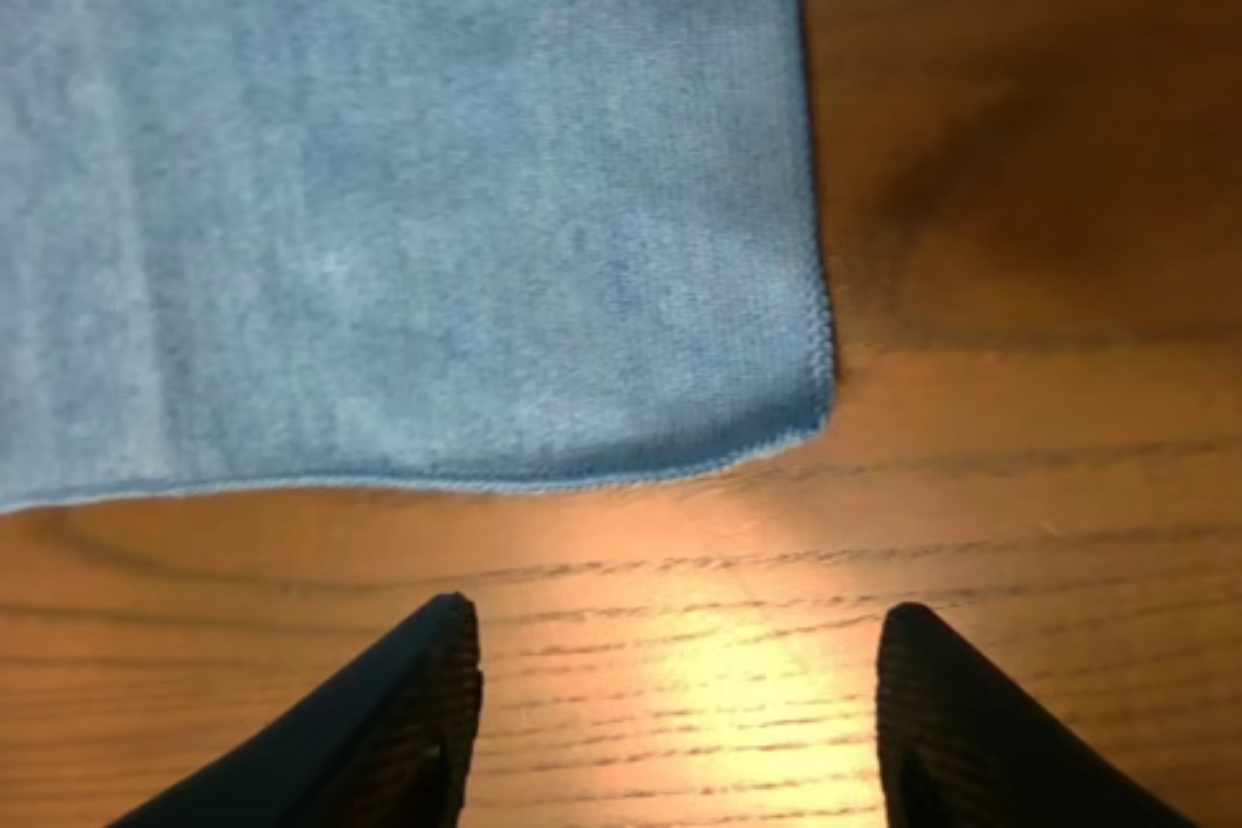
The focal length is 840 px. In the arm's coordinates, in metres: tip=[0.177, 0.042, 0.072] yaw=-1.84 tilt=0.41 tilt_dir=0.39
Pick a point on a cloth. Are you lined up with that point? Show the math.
Cloth: at (338, 207)
Spot straight below the gripper: (782, 485)
Offset right in the image ≈ -0.104 m
Offset up in the image ≈ 0.060 m
Image right, in the arm's axes = (cos(yaw), sin(yaw)) = (cos(-1.84), sin(-1.84)) = (-0.266, -0.964)
Image up, in the arm's axes = (-sin(yaw), cos(yaw)) = (0.964, -0.266)
Move = offset right · image right + offset up · image up = -0.104 · (-0.266, -0.964) + 0.060 · (0.964, -0.266) = (0.086, 0.084) m
New position = tip + move = (0.177, 0.042) + (0.086, 0.084) = (0.263, 0.126) m
Length of the move = √(0.086² + 0.084²) = 0.120 m
Lined up (within 0.02 m)? 0.120 ≥ 0.02, so no
